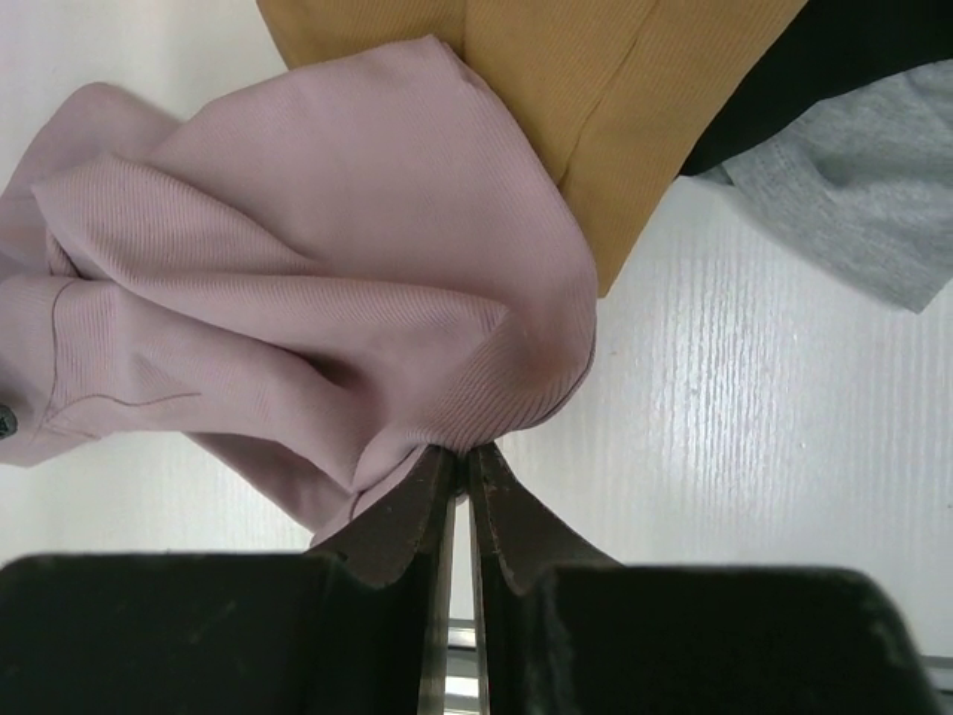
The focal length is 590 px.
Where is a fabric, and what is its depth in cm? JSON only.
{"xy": [373, 175], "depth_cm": 23.6}
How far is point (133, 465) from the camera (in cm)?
30.5
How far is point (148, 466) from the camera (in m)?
0.304
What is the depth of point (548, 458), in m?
0.267
